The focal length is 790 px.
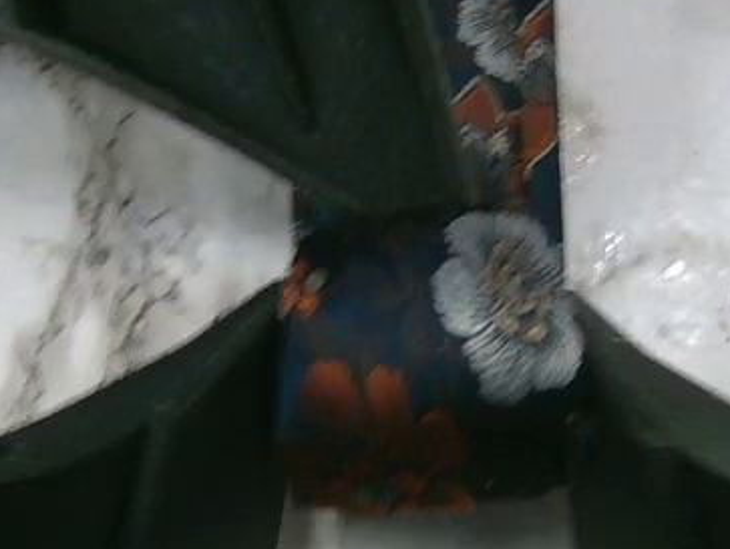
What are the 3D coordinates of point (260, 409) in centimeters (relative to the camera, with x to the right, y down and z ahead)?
(-1.1, 1.5, 8.9)

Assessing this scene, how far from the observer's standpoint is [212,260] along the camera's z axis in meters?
0.161

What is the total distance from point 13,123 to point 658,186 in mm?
136

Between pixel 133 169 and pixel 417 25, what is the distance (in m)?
0.075

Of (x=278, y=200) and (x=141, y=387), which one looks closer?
(x=141, y=387)

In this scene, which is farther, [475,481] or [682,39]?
[682,39]

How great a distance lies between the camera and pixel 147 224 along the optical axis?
16.4 centimetres

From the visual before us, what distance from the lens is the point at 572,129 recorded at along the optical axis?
16.0 cm

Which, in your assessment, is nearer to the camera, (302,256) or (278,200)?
(302,256)

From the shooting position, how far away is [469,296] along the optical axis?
0.115 m

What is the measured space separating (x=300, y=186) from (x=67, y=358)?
0.061 meters

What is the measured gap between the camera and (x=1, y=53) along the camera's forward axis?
17.5 centimetres

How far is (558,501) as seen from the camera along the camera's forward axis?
0.042 m

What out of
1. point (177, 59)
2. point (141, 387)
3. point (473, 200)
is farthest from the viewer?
point (473, 200)

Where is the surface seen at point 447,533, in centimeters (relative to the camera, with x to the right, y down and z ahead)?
(1.5, 4.7, 14.7)

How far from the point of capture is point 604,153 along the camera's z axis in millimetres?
159

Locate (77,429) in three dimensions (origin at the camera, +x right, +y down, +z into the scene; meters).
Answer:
(-0.030, 0.016, 0.087)

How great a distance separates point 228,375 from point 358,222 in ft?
0.131

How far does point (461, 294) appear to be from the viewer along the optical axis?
11.5cm

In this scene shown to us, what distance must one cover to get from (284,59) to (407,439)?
60 millimetres

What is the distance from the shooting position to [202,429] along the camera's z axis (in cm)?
8.4

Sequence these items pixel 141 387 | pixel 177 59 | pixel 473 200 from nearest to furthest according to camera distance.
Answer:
pixel 141 387 → pixel 177 59 → pixel 473 200

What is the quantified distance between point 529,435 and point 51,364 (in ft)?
0.367
